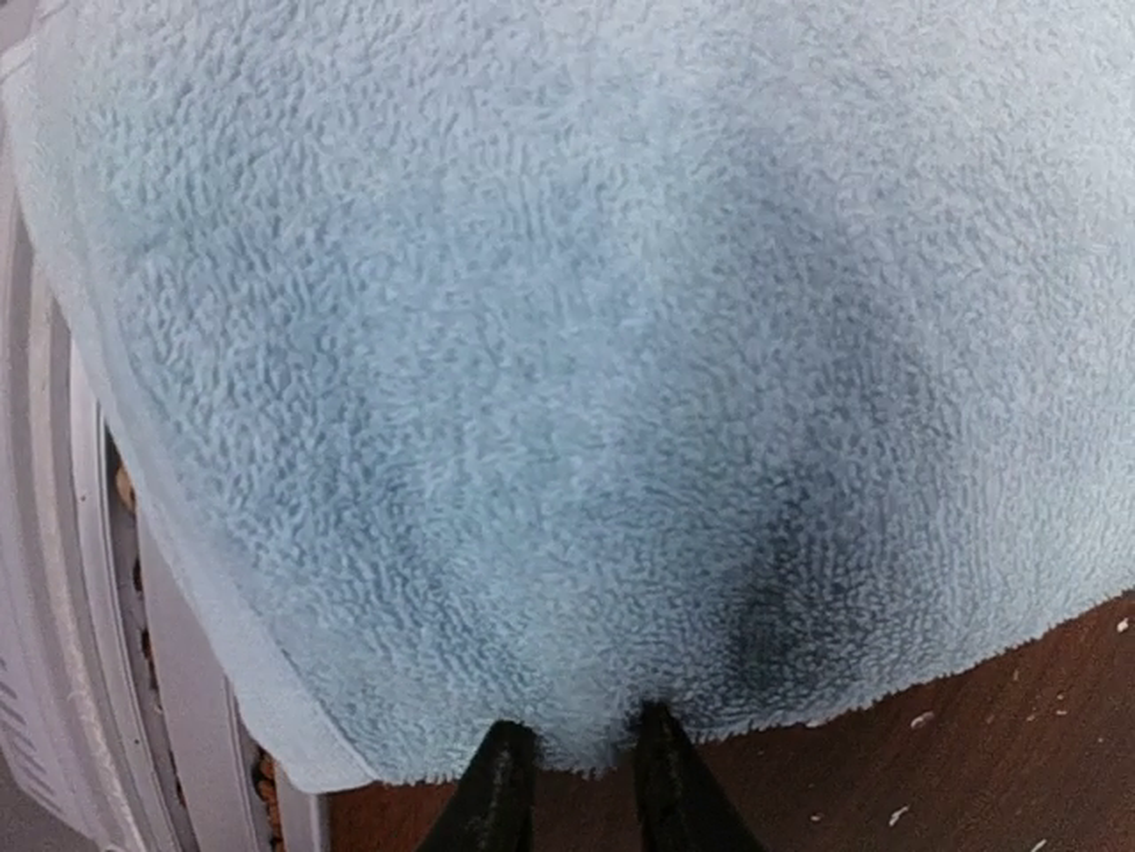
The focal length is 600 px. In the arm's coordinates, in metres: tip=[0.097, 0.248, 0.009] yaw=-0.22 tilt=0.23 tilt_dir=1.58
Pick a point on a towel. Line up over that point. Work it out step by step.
Towel: pixel (570, 362)
Spot straight below the gripper: (586, 744)
Gap right in the image ≈ -0.001 m
Gap up in the image ≈ 0.064 m
Image right, in the arm's axes = (cos(yaw), sin(yaw)) = (cos(-0.22), sin(-0.22)) = (0.976, -0.218)
Image up, in the arm's axes = (-sin(yaw), cos(yaw)) = (0.218, 0.976)
Move = gap right × image right + gap up × image up = -0.001 × (0.976, -0.218) + 0.064 × (0.218, 0.976) = (0.013, 0.063) m
New position = tip + move = (0.097, 0.248) + (0.013, 0.063) = (0.110, 0.311) m
Length of the move = √(0.013² + 0.063²) = 0.064 m
Lined up before moving (within 0.02 m)? 0.064 ≥ 0.02, so no
